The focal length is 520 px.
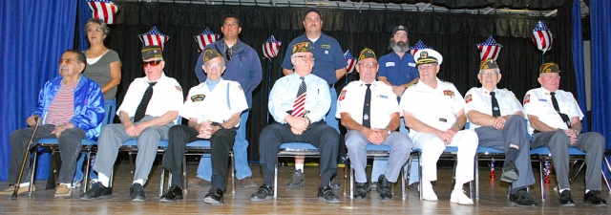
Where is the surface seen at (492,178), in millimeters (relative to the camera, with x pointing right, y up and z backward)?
(2510, -950, -6945)

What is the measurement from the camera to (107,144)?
13.5 ft

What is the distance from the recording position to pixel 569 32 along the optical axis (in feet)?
21.3

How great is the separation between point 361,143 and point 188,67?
5637 millimetres

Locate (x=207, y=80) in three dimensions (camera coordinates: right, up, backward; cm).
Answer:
(-88, 24, -463)

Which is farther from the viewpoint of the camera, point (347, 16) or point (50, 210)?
point (347, 16)

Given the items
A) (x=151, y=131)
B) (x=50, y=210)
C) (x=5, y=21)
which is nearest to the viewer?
(x=50, y=210)

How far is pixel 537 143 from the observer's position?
183 inches

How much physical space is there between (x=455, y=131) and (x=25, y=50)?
433cm

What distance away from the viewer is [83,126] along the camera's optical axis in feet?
14.5

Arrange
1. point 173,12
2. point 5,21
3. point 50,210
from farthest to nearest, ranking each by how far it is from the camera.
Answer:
1. point 173,12
2. point 5,21
3. point 50,210

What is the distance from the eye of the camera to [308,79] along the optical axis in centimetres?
464

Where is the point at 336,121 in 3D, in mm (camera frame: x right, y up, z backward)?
(317, -146, -5277)

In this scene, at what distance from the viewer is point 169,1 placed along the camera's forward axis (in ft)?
29.2

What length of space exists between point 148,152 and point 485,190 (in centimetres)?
341

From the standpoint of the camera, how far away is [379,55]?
362 inches

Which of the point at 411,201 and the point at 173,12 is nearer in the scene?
the point at 411,201

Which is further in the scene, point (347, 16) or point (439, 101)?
point (347, 16)

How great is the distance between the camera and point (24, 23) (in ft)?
17.5

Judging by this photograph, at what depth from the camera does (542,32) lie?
7145 mm

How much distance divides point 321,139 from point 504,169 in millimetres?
1485

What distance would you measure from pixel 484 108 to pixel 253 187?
2322 millimetres

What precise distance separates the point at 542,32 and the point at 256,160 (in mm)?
4978
